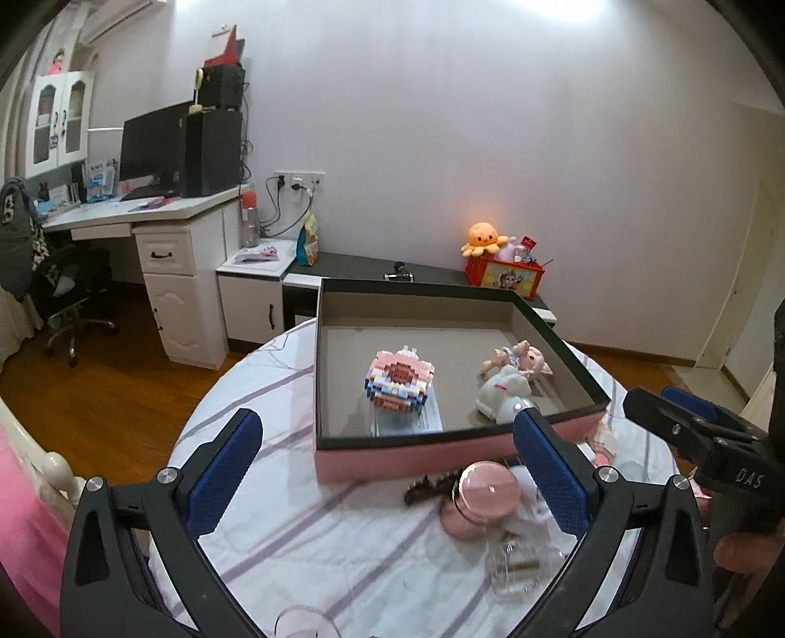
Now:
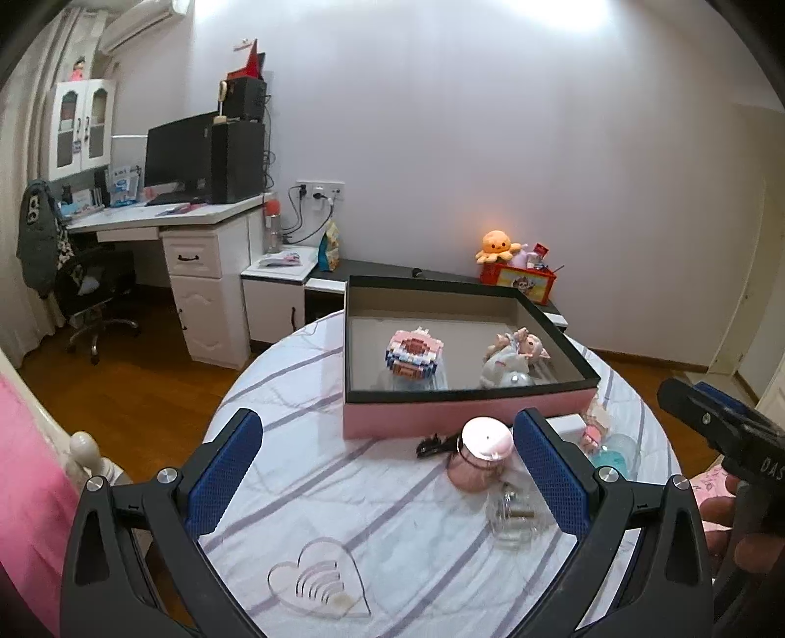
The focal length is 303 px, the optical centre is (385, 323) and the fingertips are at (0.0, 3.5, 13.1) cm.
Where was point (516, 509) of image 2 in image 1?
[519, 560]
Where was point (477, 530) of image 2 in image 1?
[475, 585]
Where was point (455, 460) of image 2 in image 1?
[450, 507]
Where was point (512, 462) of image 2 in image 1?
[516, 510]
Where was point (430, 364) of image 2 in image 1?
[419, 396]
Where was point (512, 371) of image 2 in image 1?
[514, 397]
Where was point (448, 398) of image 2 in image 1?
[440, 439]
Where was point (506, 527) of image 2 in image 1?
[508, 580]
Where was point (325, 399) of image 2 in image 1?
[295, 433]
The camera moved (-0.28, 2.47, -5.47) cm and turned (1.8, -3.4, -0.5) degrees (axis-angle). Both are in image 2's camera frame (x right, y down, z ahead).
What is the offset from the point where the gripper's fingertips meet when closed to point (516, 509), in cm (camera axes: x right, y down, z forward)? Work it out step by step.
Match in image 1: (519, 560)
Lens distortion: too large to triangulate
Depth ≈ 20.1 cm
Right of the camera ≈ 11.0 cm
Down from the camera ≈ 15.6 cm
Offset = (right, down, depth) - fingertips = (11.0, 15.6, 20.1) - (0.0, 3.5, 13.1) = (11.0, 12.1, 7.0) cm
Is that point where the fingertips would close? no
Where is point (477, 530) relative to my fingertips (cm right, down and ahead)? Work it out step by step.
Match in image 1: (475, 585)
Lens distortion: too large to triangulate
Depth ≈ 18.7 cm
Right of the camera ≈ 7.2 cm
Down from the camera ≈ 16.1 cm
Offset = (right, down, depth) - fingertips = (7.2, 16.1, 18.7) - (0.0, 3.5, 13.1) = (7.2, 12.6, 5.6) cm
Is that point where the fingertips would close? no
